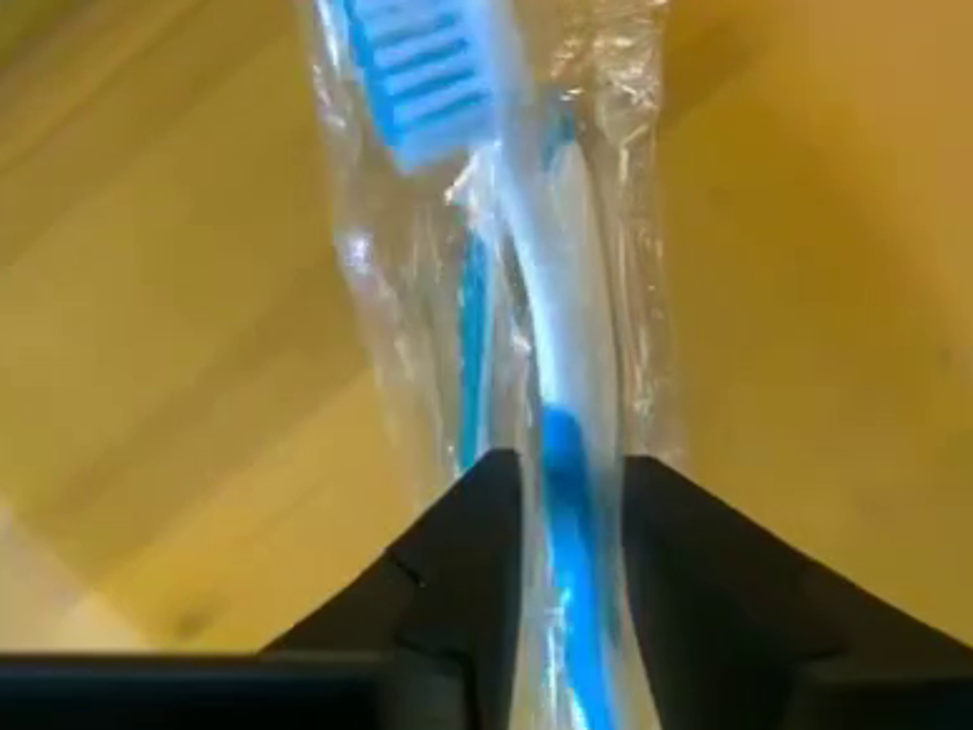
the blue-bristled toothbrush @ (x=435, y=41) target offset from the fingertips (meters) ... 0.020 to the left / 0.059 up / 0.037 forward
